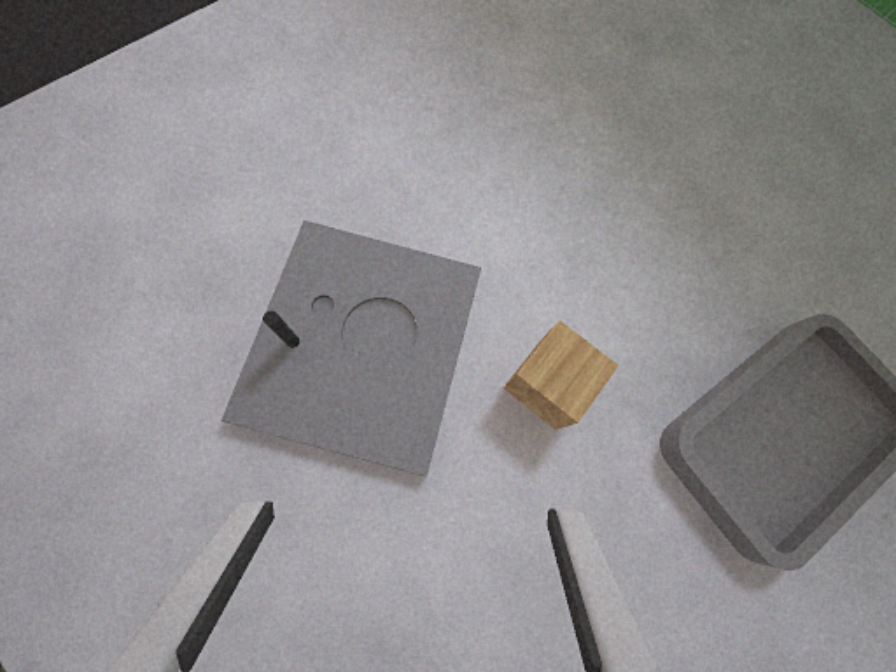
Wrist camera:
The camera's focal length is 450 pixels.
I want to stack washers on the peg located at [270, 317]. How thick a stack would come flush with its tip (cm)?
4.3
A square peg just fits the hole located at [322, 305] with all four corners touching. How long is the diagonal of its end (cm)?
1.4
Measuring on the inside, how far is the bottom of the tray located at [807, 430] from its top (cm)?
1.3
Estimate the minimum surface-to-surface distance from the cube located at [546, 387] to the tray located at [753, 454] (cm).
5.3
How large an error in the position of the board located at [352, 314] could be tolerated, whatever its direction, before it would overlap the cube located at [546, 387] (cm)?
3.2
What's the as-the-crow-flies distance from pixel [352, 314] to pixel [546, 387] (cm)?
12.7
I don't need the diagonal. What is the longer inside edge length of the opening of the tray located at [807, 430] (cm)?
13.1
